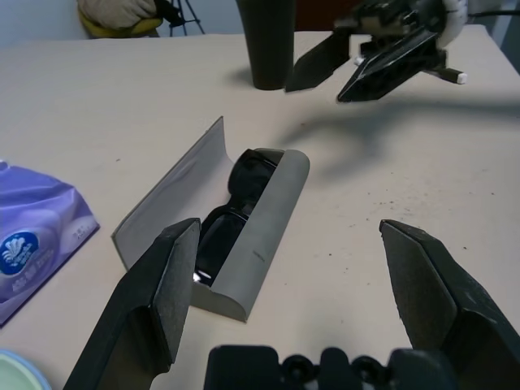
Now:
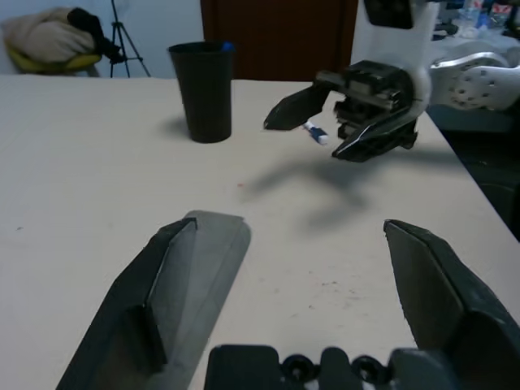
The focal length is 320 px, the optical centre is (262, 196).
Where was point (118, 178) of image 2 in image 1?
[191, 121]
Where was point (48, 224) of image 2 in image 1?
[138, 157]
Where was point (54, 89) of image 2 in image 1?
[128, 50]
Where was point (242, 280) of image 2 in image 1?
[304, 200]
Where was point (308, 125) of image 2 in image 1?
hidden
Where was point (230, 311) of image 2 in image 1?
[293, 221]
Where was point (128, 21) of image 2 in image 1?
out of view
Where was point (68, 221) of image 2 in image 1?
[154, 154]
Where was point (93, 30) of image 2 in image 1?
out of view
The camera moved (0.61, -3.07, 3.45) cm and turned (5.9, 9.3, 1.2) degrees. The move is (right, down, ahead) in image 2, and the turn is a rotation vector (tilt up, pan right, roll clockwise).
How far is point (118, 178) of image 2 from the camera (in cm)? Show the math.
Match in image 1: (191, 121)
Lens distortion: small
Without the rotation = (191, 121) rotated by (-5.9, -9.3, -1.2) degrees = (135, 154)
Shift in y = 154 - 178 = -24 px
Pixels from centre = 154 - 196 = -42 px
Depth = (focal length * move down - pixels from centre * move ahead) / shift = (320 * (-3.07) - (-42) * 3.45) / (-24) = (-982.4 - (-144.9)) / (-24) = -837.5 / (-24) = 34.9 cm
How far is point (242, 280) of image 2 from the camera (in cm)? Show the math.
Match in image 1: (304, 200)
Lens distortion: small
Without the rotation = (304, 200) rotated by (-5.9, -9.3, -1.2) degrees = (252, 233)
Shift in y = 233 - 280 = -47 px
Pixels from centre = 233 - 196 = 37 px
Depth = (focal length * move down - pixels from centre * move ahead) / shift = (320 * (-3.07) - 37 * 3.45) / (-47) = (-982.4 - 127.65) / (-47) = -1110.05 / (-47) = 23.6 cm
